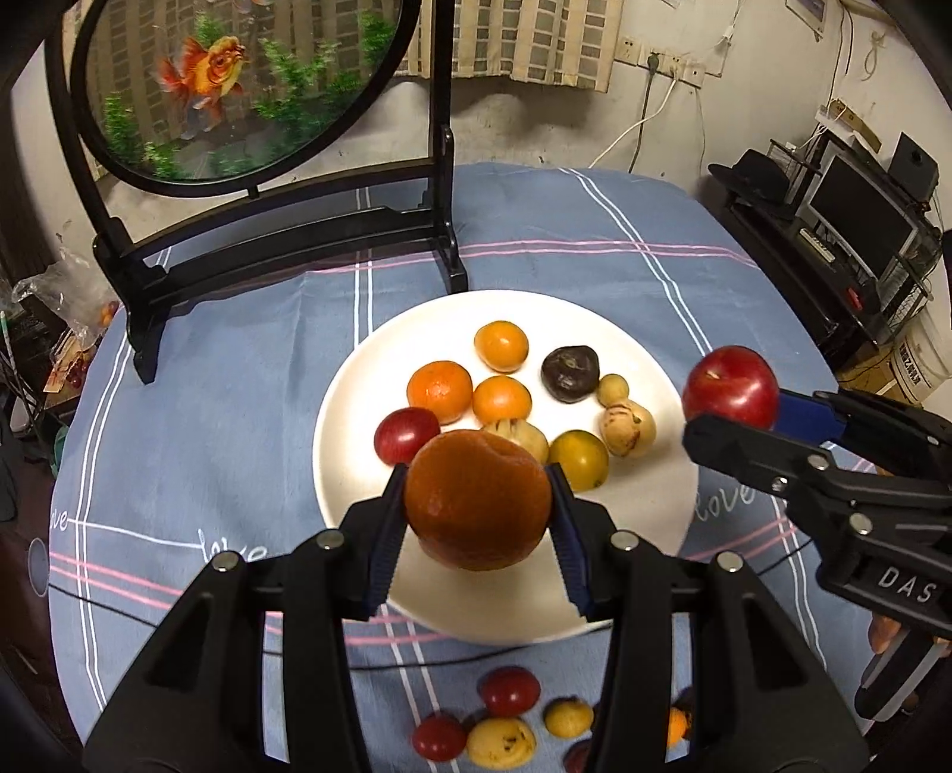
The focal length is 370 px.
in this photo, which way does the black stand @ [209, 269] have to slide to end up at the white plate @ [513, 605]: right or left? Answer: right
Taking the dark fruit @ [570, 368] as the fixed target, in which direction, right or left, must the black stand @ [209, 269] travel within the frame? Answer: right
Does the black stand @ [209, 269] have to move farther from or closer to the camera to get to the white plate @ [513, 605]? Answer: closer
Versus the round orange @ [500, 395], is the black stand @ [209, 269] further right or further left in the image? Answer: left
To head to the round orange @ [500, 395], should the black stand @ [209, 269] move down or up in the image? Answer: down
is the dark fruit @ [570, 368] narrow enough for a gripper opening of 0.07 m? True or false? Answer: true
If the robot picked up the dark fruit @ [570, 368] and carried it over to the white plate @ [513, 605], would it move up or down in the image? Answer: down
